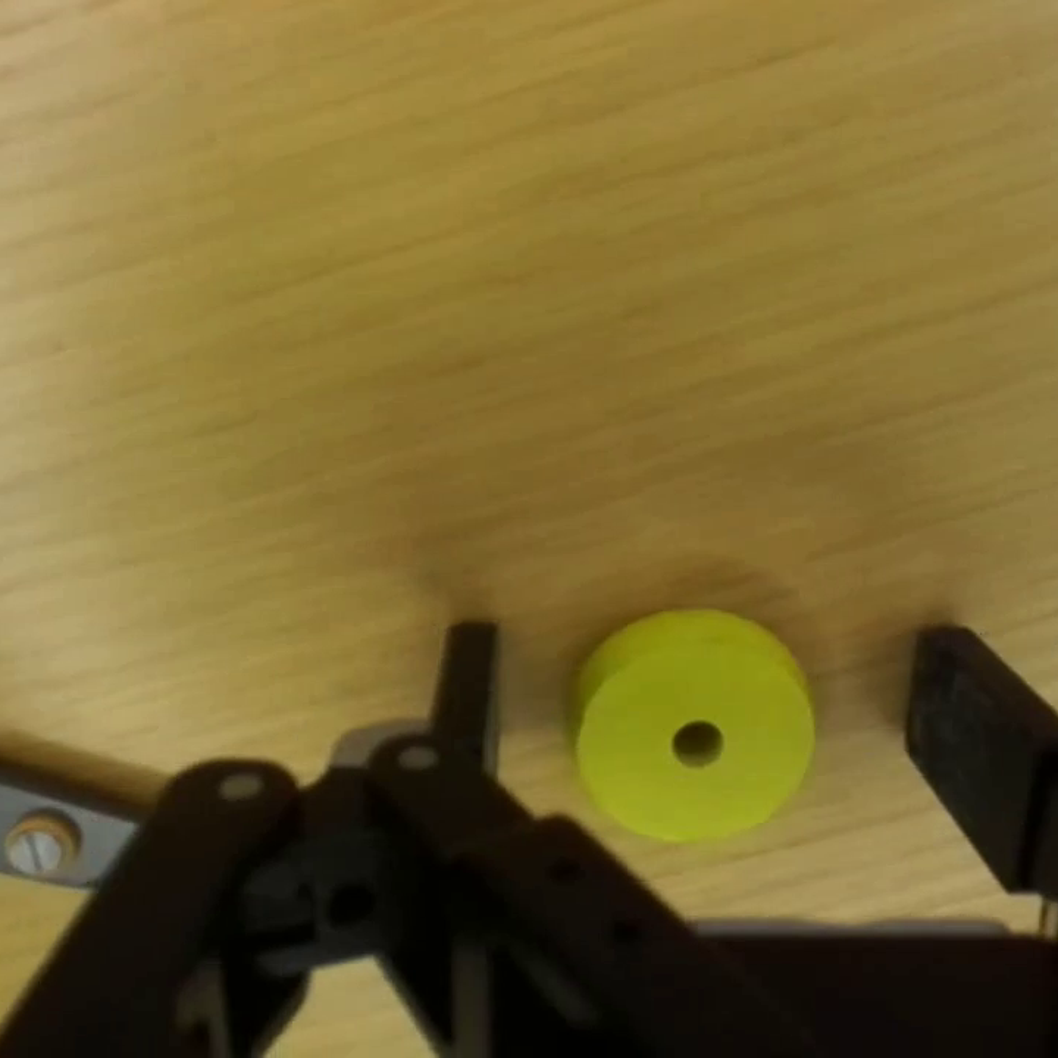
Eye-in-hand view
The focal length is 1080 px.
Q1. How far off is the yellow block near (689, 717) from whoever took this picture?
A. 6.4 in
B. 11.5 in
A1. A. 6.4 in

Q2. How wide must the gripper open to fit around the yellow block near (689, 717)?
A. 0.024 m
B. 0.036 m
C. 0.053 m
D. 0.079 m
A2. B. 0.036 m

